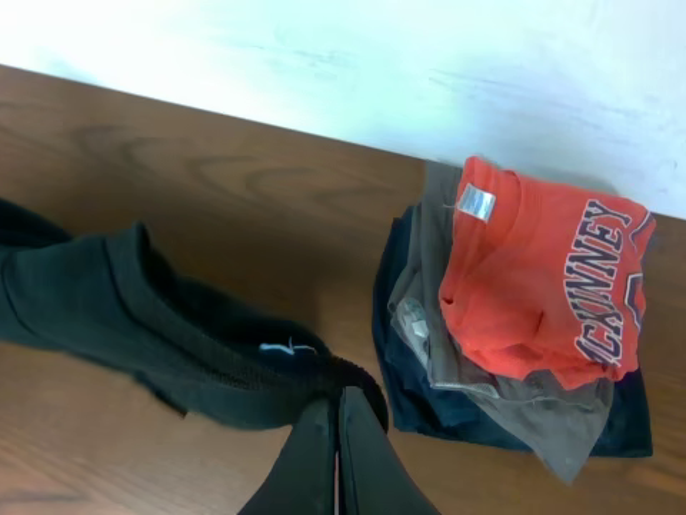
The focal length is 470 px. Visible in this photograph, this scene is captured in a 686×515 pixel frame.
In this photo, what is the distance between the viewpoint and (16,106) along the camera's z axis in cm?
73.2

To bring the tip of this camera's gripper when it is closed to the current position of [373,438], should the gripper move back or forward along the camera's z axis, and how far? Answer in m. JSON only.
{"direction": "back", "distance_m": 0.024}

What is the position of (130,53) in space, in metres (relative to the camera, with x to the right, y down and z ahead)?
(-0.307, -0.295, 0.658)

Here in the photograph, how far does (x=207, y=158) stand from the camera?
2.232 feet

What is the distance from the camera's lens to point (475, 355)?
44.0 cm

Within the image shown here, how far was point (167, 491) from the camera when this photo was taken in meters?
0.480

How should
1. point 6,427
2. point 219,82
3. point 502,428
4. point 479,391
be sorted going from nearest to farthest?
point 479,391 → point 502,428 → point 6,427 → point 219,82

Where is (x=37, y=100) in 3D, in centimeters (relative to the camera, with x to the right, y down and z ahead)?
(-49.8, -25.5, 73.7)

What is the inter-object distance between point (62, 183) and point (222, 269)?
0.944 ft

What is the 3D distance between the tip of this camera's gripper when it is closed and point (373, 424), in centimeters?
2.2

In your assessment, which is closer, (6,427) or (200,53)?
(6,427)

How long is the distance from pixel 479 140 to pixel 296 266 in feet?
0.956

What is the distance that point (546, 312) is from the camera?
41.9 centimetres

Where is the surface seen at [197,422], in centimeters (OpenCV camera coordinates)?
(-16.1, 18.3, 51.1)

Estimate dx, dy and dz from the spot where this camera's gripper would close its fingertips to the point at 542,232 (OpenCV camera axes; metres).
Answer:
(0.199, -0.059, 0.366)

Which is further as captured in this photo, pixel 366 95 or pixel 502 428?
pixel 366 95

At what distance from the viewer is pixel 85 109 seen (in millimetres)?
728

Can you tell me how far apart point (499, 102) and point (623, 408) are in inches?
14.18

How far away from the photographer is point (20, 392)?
526mm

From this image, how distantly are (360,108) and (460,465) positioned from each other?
45.2 cm

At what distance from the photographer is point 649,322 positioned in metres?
0.562

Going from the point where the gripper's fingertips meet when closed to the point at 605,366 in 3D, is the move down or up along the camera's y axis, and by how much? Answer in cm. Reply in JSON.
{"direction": "down", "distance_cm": 6.4}

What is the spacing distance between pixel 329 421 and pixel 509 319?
382 millimetres

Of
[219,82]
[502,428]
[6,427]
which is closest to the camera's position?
[502,428]

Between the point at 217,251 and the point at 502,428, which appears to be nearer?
the point at 502,428

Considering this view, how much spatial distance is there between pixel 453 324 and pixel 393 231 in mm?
199

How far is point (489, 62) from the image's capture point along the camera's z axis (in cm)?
51.0
